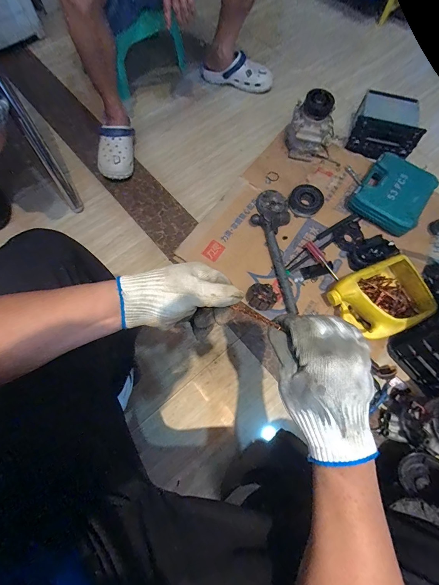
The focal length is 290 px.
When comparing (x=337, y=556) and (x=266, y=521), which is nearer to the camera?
(x=337, y=556)

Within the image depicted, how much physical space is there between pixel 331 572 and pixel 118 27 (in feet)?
4.59

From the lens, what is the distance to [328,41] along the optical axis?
1.42m

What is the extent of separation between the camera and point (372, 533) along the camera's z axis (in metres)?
0.23

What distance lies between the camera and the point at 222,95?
3.885 ft

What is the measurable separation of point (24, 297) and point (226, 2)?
1.23 m

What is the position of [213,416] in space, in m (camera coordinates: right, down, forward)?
(-0.015, 0.310, 0.727)

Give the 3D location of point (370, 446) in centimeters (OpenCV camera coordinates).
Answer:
(13.4, 13.6, 25.9)

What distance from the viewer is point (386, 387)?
2.503 feet

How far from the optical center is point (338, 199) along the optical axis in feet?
3.19

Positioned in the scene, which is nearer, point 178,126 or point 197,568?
point 197,568

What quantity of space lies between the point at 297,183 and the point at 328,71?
2.304 ft

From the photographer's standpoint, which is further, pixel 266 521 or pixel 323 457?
pixel 266 521

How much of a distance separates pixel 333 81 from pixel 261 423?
1.40m

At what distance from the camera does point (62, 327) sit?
307 mm

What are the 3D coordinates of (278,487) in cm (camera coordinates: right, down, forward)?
(11.8, 39.2, 58.6)

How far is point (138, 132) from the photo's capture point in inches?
41.84

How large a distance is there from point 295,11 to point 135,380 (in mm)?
1973

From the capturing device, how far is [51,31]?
1.16 m

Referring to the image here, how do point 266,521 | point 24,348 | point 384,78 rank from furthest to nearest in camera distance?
point 384,78 > point 266,521 > point 24,348

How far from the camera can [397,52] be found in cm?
129.9

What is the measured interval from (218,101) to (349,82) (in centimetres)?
58.6

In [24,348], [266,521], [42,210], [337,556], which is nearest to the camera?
[337,556]
